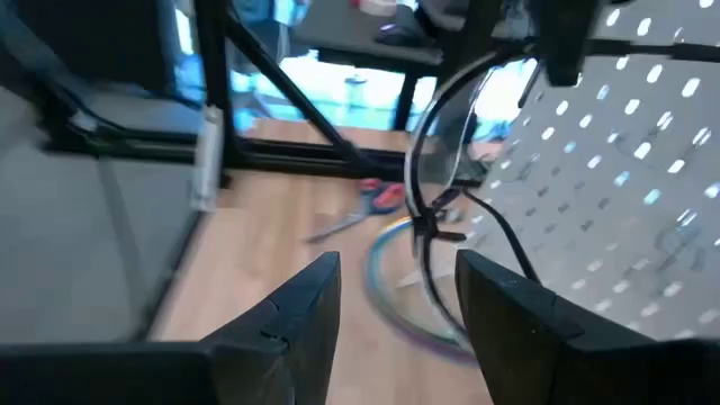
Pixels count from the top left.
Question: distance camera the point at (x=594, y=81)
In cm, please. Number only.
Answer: 29.6

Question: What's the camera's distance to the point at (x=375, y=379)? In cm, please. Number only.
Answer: 36.0

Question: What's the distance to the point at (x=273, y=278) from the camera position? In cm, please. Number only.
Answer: 43.7

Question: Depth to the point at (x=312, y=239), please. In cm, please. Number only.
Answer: 49.8

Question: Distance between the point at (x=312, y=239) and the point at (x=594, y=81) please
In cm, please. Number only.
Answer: 36.3

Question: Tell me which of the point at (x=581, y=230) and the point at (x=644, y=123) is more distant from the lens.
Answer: point at (x=581, y=230)

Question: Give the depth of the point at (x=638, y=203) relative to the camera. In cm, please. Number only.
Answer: 28.1

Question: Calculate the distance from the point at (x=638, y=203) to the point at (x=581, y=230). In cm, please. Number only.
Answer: 5.2

